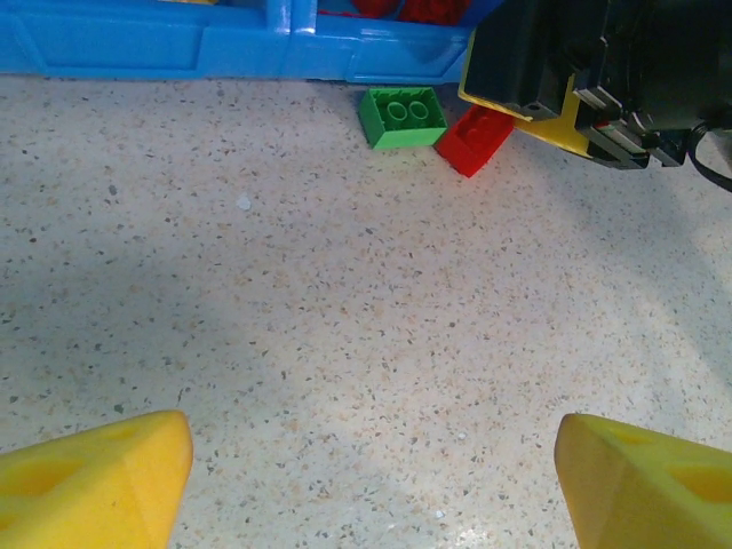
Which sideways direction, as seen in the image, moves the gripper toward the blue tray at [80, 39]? left
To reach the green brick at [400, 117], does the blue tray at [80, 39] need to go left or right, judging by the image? right
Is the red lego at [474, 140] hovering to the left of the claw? nope
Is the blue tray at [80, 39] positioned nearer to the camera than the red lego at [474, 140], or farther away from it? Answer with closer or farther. closer
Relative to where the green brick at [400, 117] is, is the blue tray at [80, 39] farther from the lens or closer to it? closer
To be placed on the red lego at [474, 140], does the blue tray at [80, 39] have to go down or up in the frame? down
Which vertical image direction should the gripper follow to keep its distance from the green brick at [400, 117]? down
